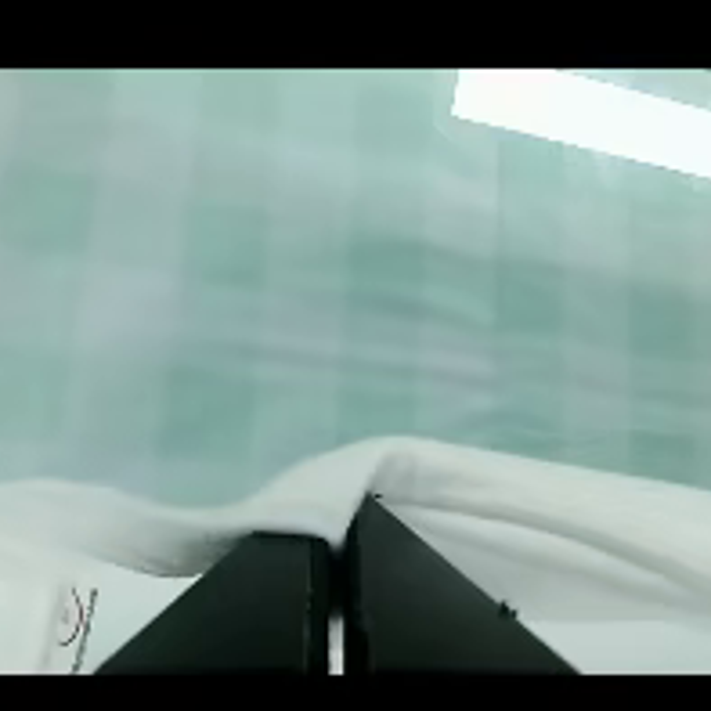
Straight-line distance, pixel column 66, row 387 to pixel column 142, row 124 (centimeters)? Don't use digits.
Thirteen centimetres.
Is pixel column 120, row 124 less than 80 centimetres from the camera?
Yes.
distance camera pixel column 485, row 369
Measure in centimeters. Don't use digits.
Forty-one centimetres.
